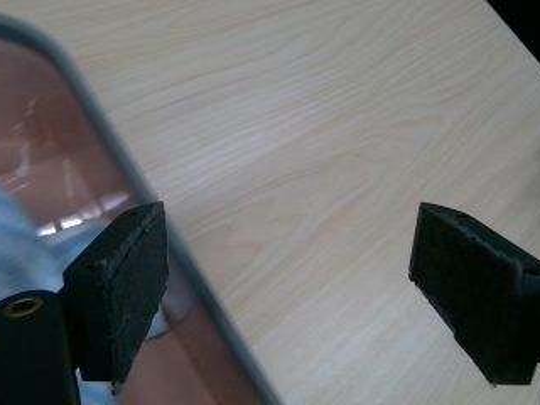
- the camera and the spot at pixel (495, 336) more than 20 cm apart?
- no
- Identify the one closer to the camera: the spot at pixel (279, 280) or the spot at pixel (383, 130).
- the spot at pixel (279, 280)
- Who's farther from the camera here, the spot at pixel (59, 193) or the spot at pixel (152, 220)?
- the spot at pixel (59, 193)
